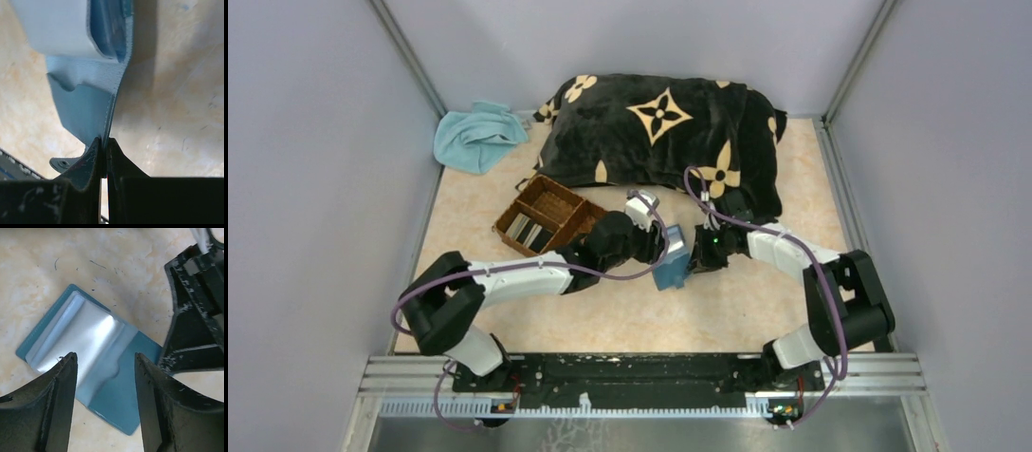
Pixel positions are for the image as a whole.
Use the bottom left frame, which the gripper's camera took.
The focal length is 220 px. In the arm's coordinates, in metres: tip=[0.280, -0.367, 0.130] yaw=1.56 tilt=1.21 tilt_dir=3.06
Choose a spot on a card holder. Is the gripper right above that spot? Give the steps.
Card holder: pixel (120, 404)
Going straight down, the gripper lands at: (88, 376)
Error right in the image ≈ 0.035 m
Error up in the image ≈ -0.029 m
Image right, in the arm's axes = (cos(yaw), sin(yaw)) = (cos(1.56), sin(1.56)) = (0.011, 1.000)
Image up, in the arm's axes = (-sin(yaw), cos(yaw)) = (-1.000, 0.011)
Move = error right * image right + error up * image up = 0.035 * (0.011, 1.000) + (-0.029) * (-1.000, 0.011) = (0.029, 0.035) m
Goal = tip + move = (0.280, -0.367) + (0.029, 0.035) = (0.309, -0.332) m
Length of the move = sqrt(0.029^2 + 0.035^2) = 0.045 m
Lined up (within 0.02 m)? 0.045 >= 0.02, so no
